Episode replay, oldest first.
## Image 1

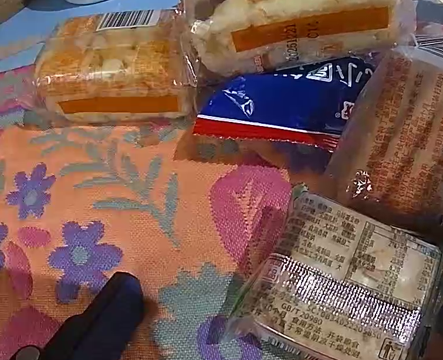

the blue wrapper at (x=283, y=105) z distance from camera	5.1 inches
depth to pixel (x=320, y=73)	5.0 inches
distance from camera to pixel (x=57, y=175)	5.7 inches
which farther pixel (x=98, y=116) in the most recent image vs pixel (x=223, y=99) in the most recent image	pixel (x=98, y=116) in the most recent image
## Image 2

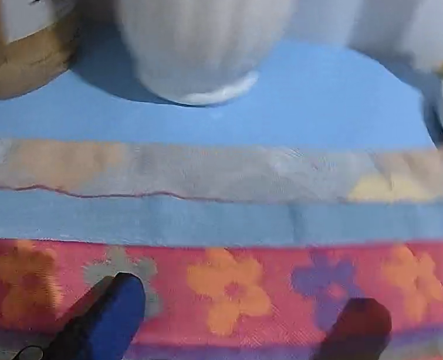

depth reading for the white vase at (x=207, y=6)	5.9 inches
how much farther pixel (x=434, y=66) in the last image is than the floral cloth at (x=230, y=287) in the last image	6.0 inches
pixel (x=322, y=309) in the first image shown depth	3.5 inches
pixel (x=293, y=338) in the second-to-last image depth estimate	3.4 inches
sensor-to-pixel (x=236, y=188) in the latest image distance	6.7 inches
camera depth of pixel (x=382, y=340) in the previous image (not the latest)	3.3 inches
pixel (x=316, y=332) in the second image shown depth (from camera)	4.7 inches
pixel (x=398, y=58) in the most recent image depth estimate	10.8 inches
